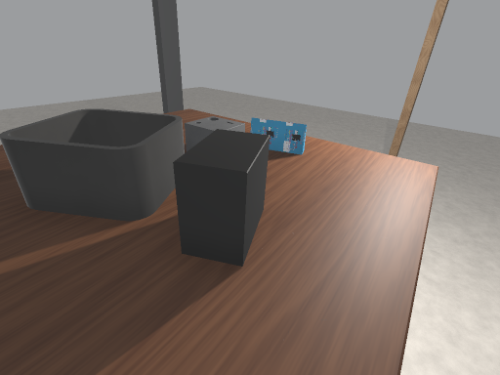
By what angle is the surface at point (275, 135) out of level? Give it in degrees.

90

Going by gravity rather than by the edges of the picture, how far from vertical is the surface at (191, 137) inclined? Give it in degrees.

0

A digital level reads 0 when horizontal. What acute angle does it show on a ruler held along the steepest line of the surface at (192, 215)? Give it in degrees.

90

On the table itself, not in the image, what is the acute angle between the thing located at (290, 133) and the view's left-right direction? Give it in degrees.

18

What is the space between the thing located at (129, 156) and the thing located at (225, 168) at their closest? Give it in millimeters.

64

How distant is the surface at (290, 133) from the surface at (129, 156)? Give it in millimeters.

324

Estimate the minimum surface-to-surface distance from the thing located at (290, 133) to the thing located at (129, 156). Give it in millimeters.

170

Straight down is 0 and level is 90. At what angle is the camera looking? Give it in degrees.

62

